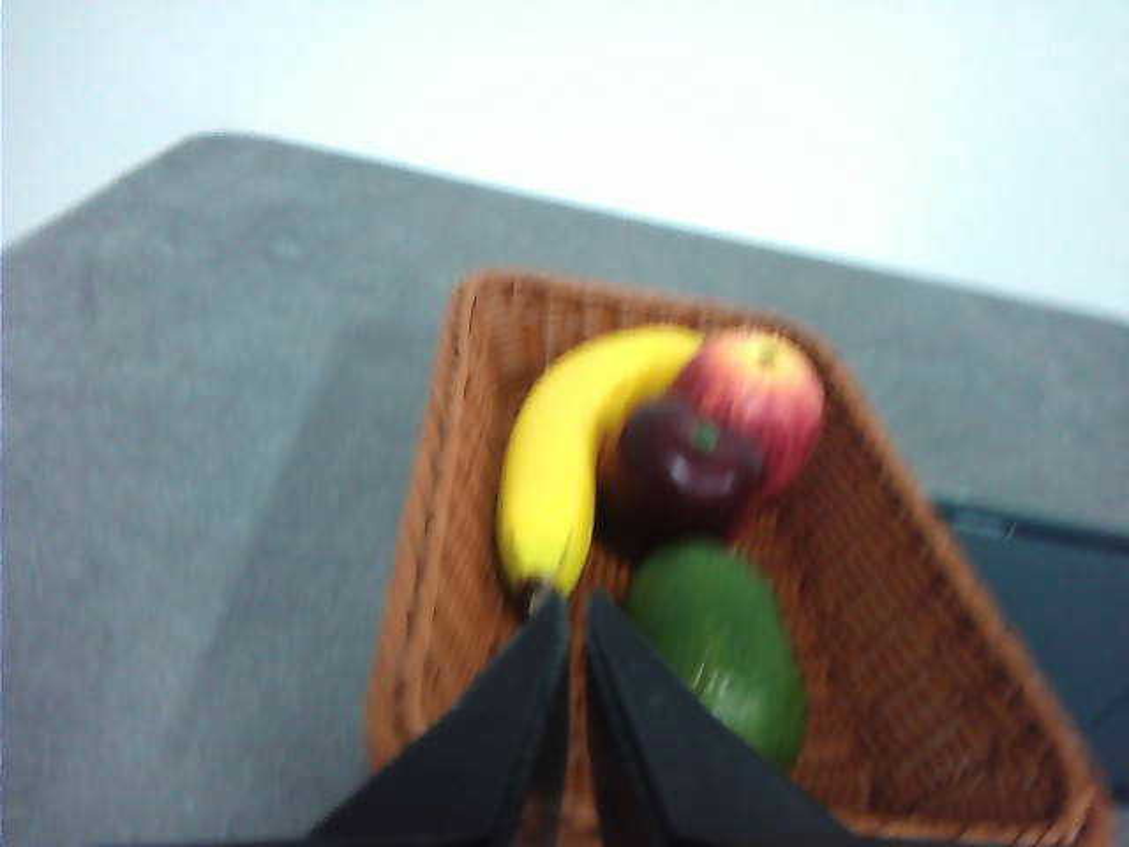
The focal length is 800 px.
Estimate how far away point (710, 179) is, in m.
0.70
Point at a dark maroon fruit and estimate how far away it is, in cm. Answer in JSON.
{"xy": [680, 473], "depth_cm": 28.9}
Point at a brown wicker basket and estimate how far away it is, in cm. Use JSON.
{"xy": [918, 584], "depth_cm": 28.4}
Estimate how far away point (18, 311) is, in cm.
39.5
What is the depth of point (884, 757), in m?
0.26
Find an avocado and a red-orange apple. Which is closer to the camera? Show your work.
Avocado: at (724, 648), depth ≈ 23.1 cm
Red-orange apple: at (759, 394), depth ≈ 33.4 cm
Depths: 23.1 < 33.4
Closer to the camera: avocado
